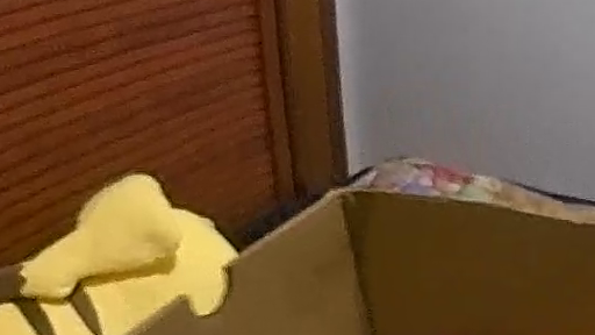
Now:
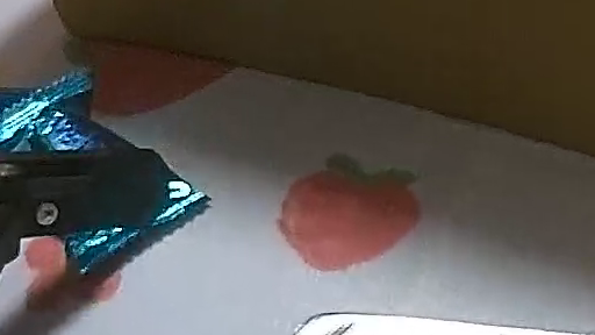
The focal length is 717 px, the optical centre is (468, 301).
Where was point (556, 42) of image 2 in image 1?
out of view
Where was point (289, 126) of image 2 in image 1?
out of view
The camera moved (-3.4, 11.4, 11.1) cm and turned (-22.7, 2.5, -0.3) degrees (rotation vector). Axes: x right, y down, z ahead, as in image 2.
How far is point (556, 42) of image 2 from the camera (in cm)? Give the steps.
In image 1: out of view, so can't triangulate
Depth by eye: about 15.3 cm
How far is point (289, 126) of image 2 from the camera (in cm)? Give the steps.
In image 1: out of view, so can't triangulate
Depth by eye: about 18.8 cm
